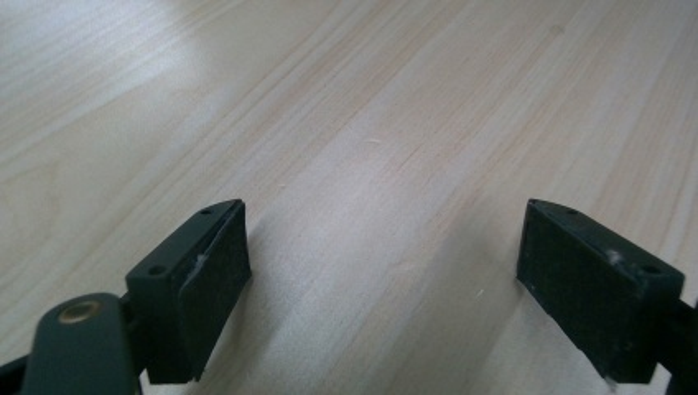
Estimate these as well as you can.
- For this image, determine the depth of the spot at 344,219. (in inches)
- 4.4 inches.
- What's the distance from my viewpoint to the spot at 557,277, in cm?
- 7.8 centimeters.
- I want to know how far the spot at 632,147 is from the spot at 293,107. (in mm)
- 122 millimeters.
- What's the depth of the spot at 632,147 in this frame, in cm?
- 12.6 centimeters.
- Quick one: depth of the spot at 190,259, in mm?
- 67 millimeters.
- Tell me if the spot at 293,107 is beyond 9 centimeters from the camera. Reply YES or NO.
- YES.
